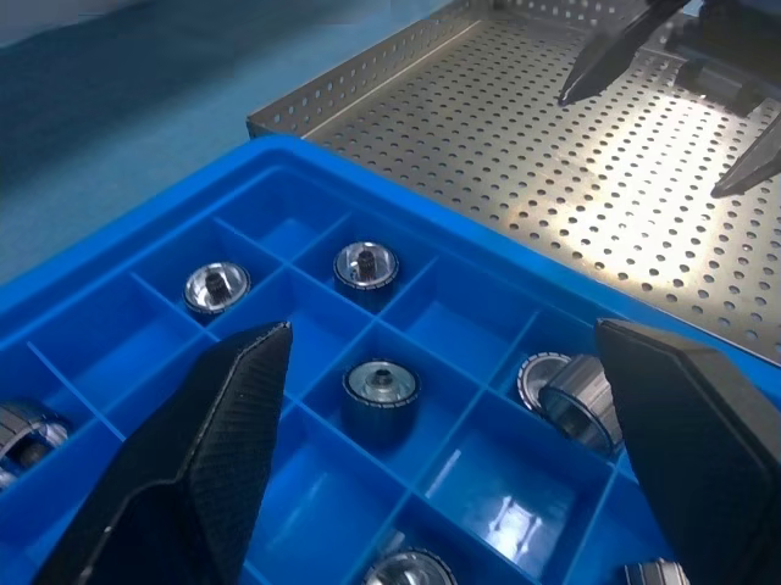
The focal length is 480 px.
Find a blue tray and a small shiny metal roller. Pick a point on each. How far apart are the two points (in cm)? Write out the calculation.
Blue tray: pixel (483, 488), depth ≈ 19.5 cm
Small shiny metal roller: pixel (408, 567), depth ≈ 16.2 cm
Offset in the image plane ≈ 3.5 cm
Depth offset = 19.5 − 16.2 = 3.3 cm
Distance = √(offset in the image plane² + depth offset²) = √(3.5² + 3.3²) = 4.8 cm
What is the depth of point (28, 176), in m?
0.351
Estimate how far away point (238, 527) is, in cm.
7.1
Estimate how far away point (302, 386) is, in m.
0.228
